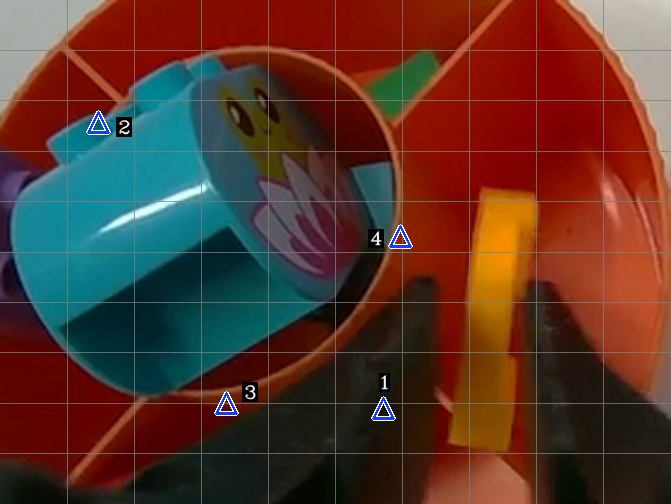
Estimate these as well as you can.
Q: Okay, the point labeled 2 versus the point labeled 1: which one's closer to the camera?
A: The point labeled 1.
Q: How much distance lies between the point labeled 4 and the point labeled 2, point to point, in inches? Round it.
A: 2 in.
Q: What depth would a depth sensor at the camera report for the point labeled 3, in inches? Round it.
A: 6 in.
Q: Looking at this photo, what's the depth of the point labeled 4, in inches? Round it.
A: 6 in.
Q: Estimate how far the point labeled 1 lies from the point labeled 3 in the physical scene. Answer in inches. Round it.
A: 3 in.
